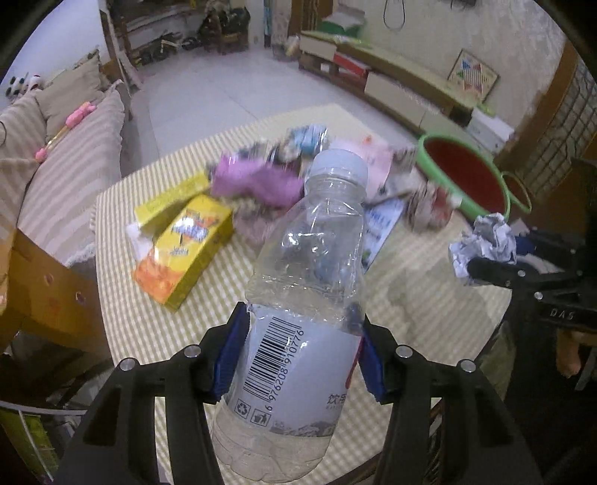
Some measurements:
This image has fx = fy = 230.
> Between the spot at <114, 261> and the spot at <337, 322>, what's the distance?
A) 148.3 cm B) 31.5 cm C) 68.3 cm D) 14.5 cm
B
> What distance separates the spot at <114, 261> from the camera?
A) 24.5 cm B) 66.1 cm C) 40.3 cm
A
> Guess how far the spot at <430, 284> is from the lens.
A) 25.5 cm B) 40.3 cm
A
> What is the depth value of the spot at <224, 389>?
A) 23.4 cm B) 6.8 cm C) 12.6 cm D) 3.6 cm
B
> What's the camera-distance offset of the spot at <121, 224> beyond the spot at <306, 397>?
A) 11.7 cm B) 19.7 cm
B
